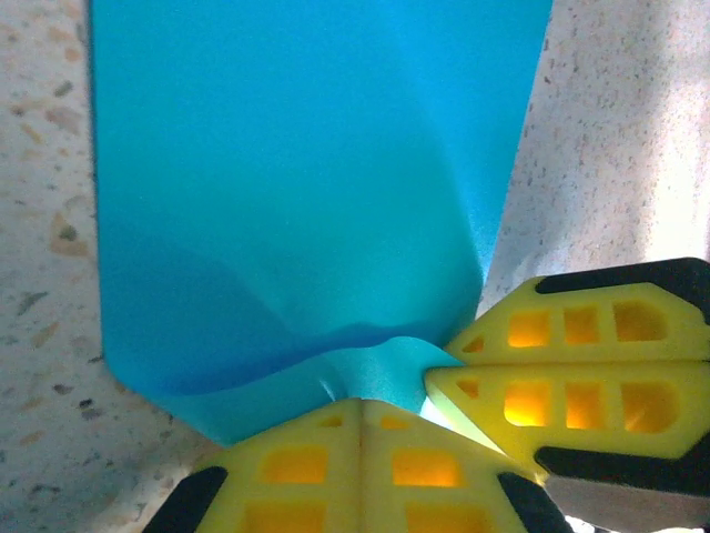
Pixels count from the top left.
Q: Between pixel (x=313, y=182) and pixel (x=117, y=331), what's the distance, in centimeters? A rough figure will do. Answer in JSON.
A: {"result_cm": 4}
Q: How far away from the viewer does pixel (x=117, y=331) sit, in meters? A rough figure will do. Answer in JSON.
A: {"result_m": 0.06}
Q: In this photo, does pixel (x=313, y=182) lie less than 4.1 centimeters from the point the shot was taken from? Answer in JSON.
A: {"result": false}
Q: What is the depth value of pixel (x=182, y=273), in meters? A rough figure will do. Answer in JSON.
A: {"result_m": 0.07}
